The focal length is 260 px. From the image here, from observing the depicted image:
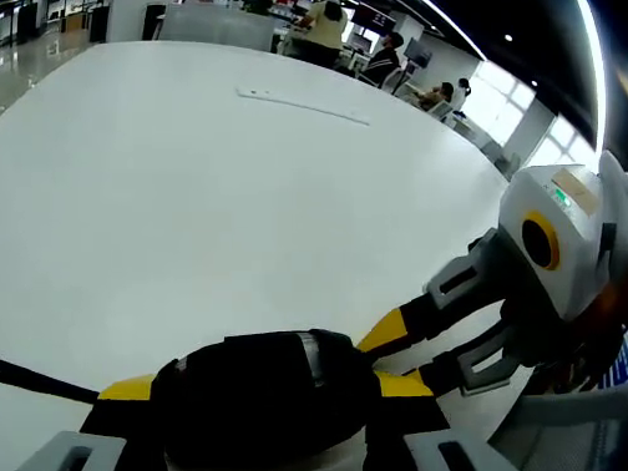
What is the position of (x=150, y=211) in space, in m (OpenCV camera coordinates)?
(-0.127, -0.021, 0.178)

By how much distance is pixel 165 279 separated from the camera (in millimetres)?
150

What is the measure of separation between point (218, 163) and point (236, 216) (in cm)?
7.3

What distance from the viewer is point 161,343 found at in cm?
12.4

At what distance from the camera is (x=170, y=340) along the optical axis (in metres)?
0.128

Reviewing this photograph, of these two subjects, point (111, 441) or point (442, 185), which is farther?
point (442, 185)

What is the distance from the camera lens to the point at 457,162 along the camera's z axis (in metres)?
0.614

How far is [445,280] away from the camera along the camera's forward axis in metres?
0.162

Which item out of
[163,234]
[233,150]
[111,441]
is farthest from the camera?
[233,150]

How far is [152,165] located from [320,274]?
18.5 cm

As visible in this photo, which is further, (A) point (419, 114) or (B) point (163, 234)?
(A) point (419, 114)

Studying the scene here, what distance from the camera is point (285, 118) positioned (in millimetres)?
367

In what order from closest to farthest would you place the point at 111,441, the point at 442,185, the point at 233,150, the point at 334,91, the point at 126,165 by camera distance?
1. the point at 111,441
2. the point at 126,165
3. the point at 233,150
4. the point at 442,185
5. the point at 334,91

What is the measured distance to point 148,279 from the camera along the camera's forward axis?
14.5 cm

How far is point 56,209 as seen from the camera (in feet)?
0.457

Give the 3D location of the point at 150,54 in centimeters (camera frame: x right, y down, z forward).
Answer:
(-38.8, -47.2, 45.2)

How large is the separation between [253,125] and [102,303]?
0.279 metres

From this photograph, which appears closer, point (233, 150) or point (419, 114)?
point (233, 150)

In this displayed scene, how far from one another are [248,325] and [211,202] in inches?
4.32

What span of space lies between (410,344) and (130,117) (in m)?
0.378

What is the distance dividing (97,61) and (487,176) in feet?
3.740

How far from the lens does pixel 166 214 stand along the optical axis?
0.598ft

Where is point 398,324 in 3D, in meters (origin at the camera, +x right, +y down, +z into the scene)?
(0.057, 0.057, 0.161)
